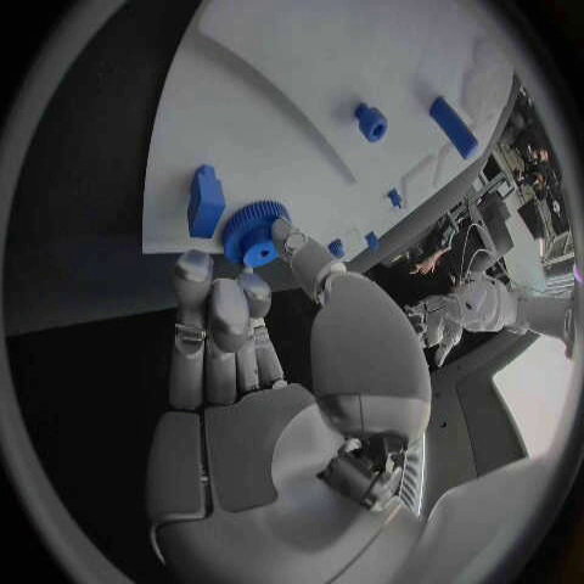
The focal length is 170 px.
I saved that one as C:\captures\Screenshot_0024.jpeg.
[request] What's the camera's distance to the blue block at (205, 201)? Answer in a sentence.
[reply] I'd say 6.0 centimetres.
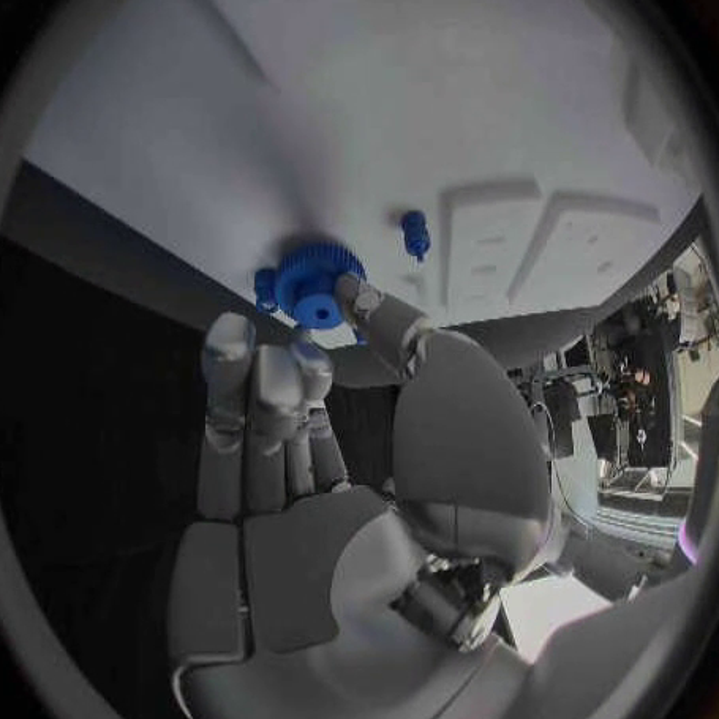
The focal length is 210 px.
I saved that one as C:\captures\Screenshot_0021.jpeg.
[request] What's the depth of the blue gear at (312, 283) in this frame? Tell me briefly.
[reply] Estimated at 12.4 centimetres.
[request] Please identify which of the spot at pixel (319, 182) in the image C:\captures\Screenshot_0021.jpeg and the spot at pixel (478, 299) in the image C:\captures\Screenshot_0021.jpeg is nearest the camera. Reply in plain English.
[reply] The spot at pixel (319, 182) in the image C:\captures\Screenshot_0021.jpeg, I think.
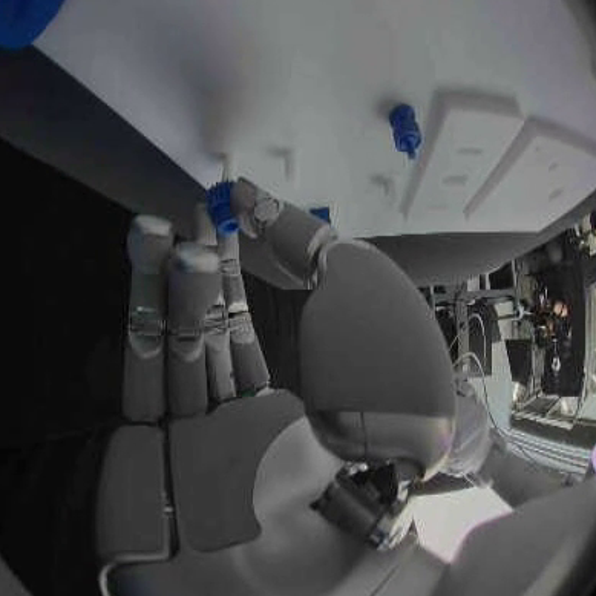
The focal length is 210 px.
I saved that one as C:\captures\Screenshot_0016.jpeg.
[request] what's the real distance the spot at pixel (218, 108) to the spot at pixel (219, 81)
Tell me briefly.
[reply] ~1.4 centimetres
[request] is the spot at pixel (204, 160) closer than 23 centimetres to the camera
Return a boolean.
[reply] True
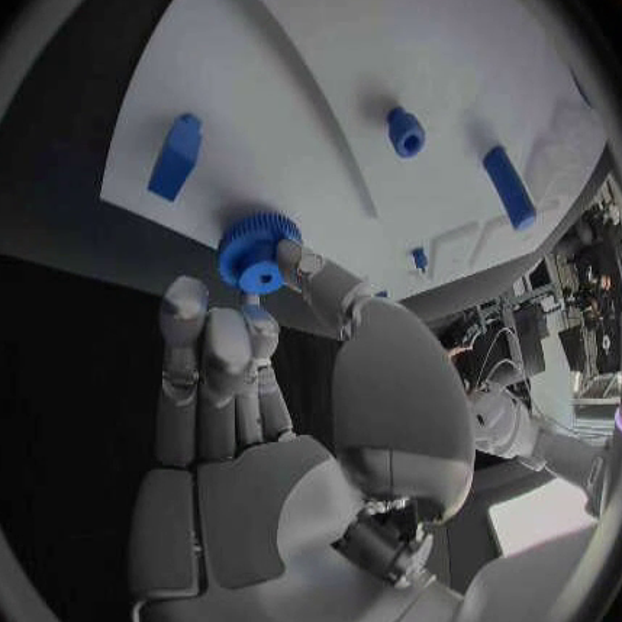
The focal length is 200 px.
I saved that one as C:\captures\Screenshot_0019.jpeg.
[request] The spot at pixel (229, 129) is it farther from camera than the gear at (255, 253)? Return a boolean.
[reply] False
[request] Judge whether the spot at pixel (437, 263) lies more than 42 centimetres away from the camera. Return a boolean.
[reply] False
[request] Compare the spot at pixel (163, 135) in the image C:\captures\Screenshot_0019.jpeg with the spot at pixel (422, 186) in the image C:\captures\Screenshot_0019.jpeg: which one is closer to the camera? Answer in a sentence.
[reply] The closer one is the spot at pixel (163, 135) in the image C:\captures\Screenshot_0019.jpeg.
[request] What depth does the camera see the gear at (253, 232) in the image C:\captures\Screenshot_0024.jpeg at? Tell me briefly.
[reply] Depth: 11.5 centimetres.
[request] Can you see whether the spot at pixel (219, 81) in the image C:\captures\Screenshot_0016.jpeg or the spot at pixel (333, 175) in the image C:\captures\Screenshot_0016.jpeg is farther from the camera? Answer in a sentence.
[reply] My answer is the spot at pixel (333, 175) in the image C:\captures\Screenshot_0016.jpeg.
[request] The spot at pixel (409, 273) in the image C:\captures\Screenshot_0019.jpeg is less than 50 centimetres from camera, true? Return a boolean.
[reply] True
